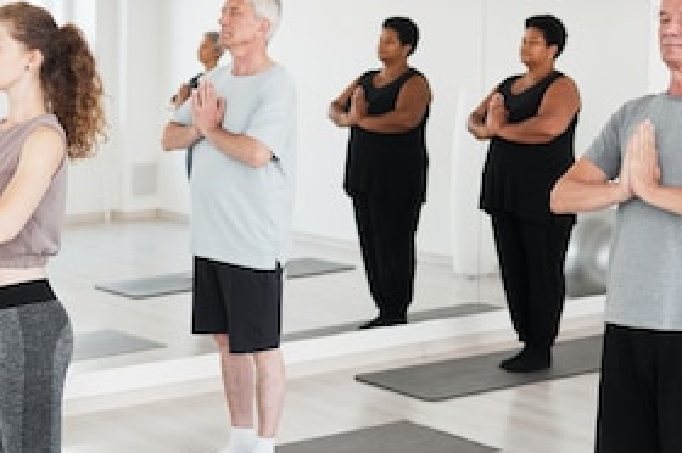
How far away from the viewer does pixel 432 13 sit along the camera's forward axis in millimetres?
6319

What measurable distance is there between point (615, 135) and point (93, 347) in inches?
108

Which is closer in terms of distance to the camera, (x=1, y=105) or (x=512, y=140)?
(x=1, y=105)

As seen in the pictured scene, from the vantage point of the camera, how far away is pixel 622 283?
127 inches

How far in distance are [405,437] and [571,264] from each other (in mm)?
2350

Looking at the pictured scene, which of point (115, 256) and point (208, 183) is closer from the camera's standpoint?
point (208, 183)

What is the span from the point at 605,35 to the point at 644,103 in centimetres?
394

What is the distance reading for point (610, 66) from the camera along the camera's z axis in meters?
7.11

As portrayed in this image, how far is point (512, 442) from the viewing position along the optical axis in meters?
5.20

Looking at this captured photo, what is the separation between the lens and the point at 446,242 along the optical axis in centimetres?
663

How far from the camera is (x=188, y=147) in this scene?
4563 millimetres

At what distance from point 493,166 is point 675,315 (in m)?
3.14

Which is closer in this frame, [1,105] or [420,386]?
[1,105]

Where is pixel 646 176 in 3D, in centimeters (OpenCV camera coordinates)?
(63, -10, 309)

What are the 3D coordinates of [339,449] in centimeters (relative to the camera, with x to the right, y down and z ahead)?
(0, 77, 504)

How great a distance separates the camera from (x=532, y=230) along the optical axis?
621 centimetres

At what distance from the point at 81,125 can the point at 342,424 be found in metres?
2.46

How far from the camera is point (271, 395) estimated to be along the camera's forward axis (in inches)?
179

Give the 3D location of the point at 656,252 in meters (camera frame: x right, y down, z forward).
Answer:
(0.67, 0.05, 3.15)

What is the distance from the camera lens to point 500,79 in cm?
656

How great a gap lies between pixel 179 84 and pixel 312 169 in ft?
3.20
